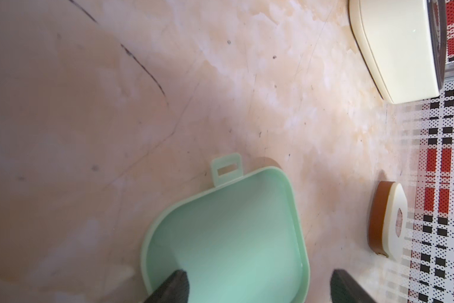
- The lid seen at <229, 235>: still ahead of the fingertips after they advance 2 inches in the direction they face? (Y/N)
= N.
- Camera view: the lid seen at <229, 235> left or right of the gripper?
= left
